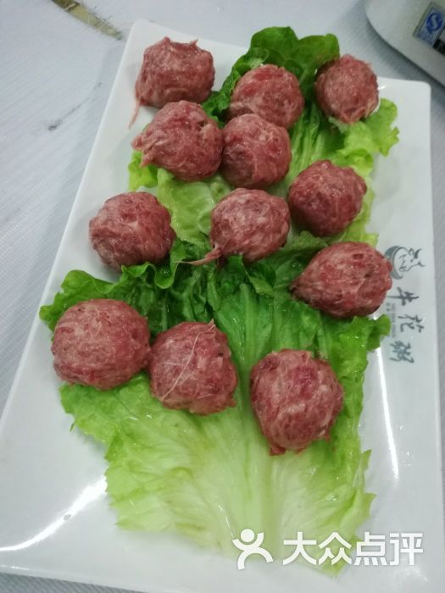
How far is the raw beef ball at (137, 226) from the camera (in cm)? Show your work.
Edges: (88, 231), (174, 231)
True size ≈ 4.6 cm
Apparent size = 174 − 88 = 86 px
Focal length ≈ 450 px
Depth = focal length × true size ÷ apparent size = 450 × 4.6 ÷ 86 = 24.1 cm
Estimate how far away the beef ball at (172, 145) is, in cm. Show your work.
Edges: (133, 142), (222, 141)
True size ≈ 5.3 cm
Apparent size = √((222 − 133)² + (142 − 141)²) = 89 px
Depth = focal length × true size ÷ apparent size = 450 × 5.3 ÷ 89 = 26.8 cm
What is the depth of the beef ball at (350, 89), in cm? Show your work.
Edges: (347, 55), (347, 124)
True size ≈ 4.5 cm
Apparent size = 124 − 55 = 69 px
Depth = focal length × true size ÷ apparent size = 450 × 4.5 ÷ 69 = 29.3 cm
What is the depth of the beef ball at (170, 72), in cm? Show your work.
Edges: (136, 79), (214, 78)
True size ≈ 5.0 cm
Apparent size = √((214 − 136)² + (79 − 78)²) = 78 px
Depth = focal length × true size ÷ apparent size = 450 × 5.0 ÷ 78 = 28.8 cm
